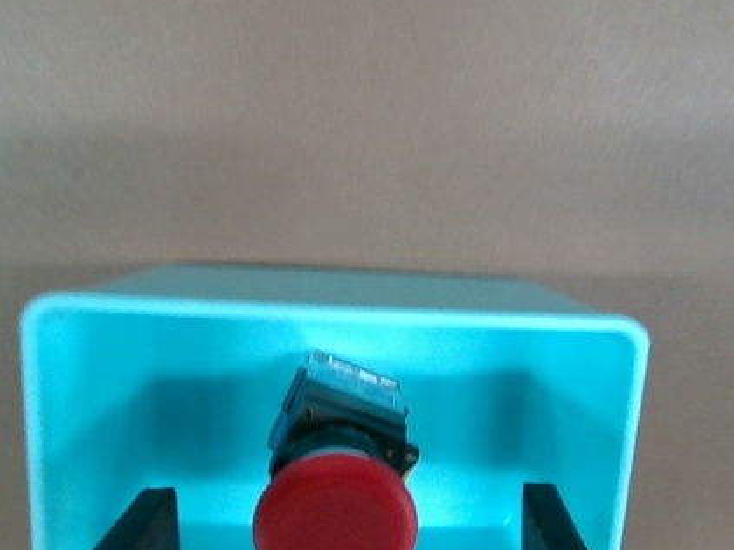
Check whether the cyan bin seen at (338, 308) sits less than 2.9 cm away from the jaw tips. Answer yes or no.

No.

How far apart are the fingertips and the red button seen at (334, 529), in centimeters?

1.4 cm.

